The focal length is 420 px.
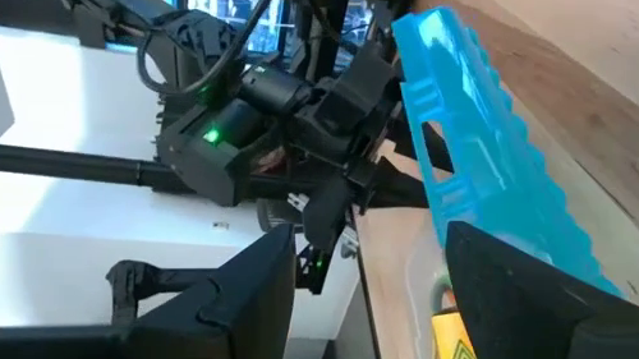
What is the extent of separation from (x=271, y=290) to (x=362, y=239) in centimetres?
58.2

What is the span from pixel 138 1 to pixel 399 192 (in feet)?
0.92

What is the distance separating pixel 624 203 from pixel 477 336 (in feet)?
0.55

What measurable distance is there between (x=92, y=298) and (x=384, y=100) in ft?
11.48

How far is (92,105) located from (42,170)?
10.651 ft

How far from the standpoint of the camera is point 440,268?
387 millimetres

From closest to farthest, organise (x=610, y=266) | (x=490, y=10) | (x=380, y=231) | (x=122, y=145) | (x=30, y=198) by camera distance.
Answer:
(x=610, y=266) → (x=490, y=10) → (x=380, y=231) → (x=30, y=198) → (x=122, y=145)

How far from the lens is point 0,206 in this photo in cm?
299.6

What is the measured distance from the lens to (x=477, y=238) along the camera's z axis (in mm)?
91

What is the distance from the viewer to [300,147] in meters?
0.33

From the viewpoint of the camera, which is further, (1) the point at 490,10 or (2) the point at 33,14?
(2) the point at 33,14

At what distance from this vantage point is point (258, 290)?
0.07 meters

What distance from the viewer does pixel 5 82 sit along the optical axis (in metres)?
3.43

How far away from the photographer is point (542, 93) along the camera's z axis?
27.0cm

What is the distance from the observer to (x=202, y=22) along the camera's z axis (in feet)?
1.12

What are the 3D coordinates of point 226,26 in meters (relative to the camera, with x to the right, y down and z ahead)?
(-0.075, -0.126, 0.338)

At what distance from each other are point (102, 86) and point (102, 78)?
2.47 inches

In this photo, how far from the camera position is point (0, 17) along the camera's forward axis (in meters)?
3.34

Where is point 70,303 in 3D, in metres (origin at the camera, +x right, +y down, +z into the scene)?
(-1.862, 0.930, 3.188)

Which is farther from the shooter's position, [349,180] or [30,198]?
[30,198]

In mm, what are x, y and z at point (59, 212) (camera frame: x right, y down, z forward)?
(-1878, 240, 3063)

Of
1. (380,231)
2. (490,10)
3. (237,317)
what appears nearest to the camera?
(237,317)
